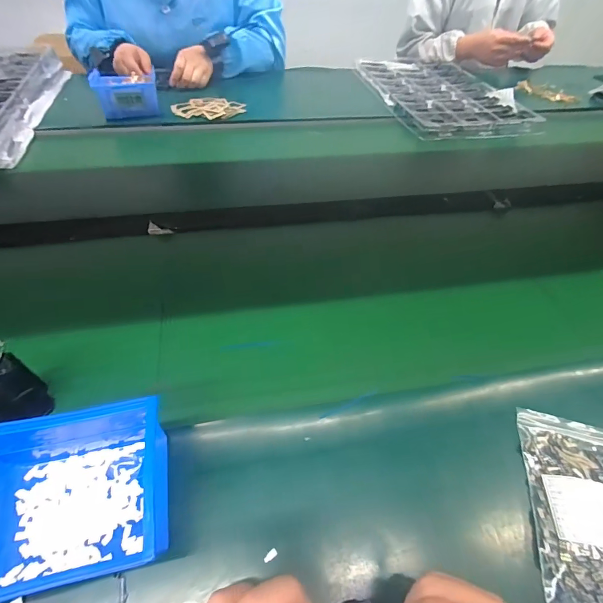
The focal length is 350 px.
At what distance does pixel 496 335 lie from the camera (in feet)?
2.33

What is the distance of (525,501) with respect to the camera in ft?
1.01

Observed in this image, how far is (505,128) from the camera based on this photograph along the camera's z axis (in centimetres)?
75.7

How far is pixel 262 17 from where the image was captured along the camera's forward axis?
0.92m

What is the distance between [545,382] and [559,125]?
1165 mm

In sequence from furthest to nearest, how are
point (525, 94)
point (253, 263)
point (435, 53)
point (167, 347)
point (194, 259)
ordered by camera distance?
point (435, 53), point (525, 94), point (253, 263), point (194, 259), point (167, 347)

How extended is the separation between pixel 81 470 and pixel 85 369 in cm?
11.2

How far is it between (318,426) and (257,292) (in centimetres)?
31.7

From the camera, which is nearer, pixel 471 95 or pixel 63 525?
pixel 63 525

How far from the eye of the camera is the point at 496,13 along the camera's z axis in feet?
3.62

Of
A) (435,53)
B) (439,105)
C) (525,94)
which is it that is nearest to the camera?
(439,105)

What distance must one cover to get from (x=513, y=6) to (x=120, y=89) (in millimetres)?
1185

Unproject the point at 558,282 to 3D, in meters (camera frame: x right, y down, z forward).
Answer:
(0.475, -0.036, 0.652)

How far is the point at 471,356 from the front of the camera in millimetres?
729

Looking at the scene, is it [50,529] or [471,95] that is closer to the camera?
[50,529]

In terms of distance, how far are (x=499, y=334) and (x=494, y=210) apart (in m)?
0.25

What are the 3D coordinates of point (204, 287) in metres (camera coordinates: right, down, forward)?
(-0.153, -0.023, 0.554)

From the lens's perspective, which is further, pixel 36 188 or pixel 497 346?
pixel 497 346

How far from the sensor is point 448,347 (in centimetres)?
73.6

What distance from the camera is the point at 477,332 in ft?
2.35

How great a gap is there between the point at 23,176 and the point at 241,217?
0.40 m

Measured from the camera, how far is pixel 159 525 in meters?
0.27

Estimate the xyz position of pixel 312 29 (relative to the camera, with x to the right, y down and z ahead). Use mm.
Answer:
(63, -1575, 2046)
